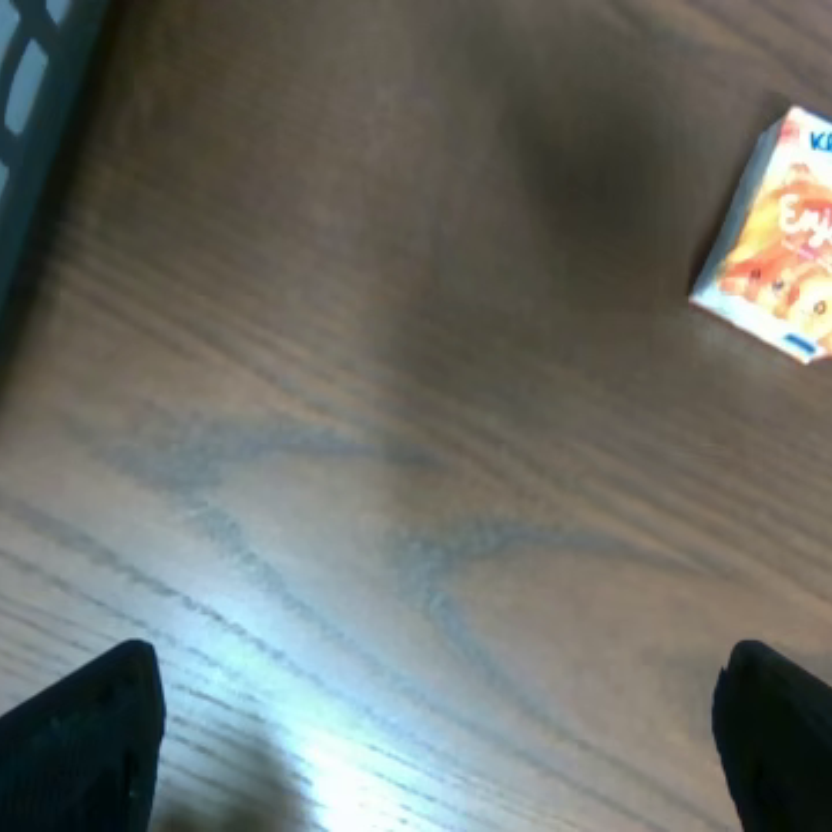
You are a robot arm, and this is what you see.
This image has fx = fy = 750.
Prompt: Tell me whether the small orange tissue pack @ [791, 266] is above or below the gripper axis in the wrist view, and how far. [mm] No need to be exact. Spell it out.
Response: Eight millimetres up

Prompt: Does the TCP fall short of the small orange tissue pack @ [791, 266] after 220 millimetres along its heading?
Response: Nope

